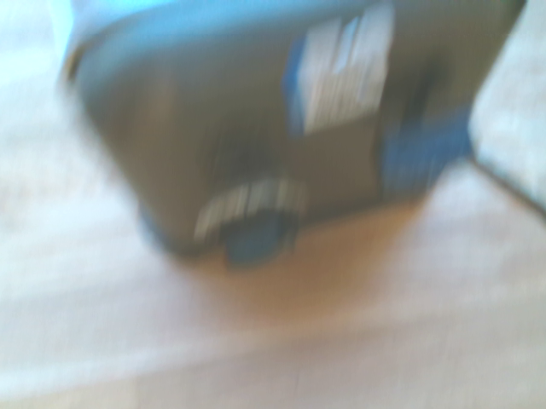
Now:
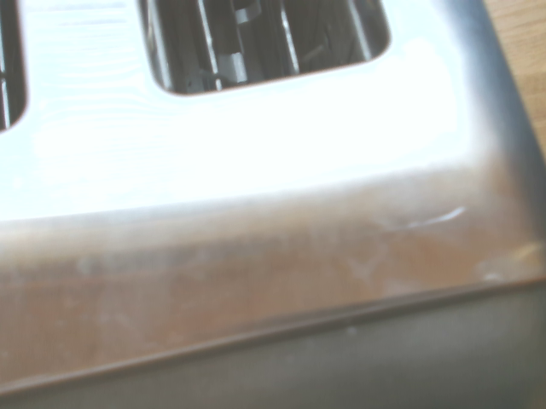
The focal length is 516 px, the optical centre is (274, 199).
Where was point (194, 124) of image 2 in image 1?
out of view
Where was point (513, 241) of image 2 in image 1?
out of view
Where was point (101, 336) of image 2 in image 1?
out of view
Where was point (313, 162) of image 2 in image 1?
out of view
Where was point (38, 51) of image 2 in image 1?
out of view
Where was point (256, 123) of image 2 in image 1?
out of view
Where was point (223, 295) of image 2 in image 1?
out of view
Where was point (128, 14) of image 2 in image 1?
out of view
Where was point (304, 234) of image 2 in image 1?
out of view
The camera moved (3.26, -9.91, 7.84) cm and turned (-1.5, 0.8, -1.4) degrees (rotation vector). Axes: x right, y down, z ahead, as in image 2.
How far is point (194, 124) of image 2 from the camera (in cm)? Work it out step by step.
Match in image 1: out of view, so can't triangulate
Estimated depth: about 7.8 cm
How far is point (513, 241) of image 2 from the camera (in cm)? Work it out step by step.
Match in image 1: out of view, so can't triangulate
Estimated depth: about 7.5 cm
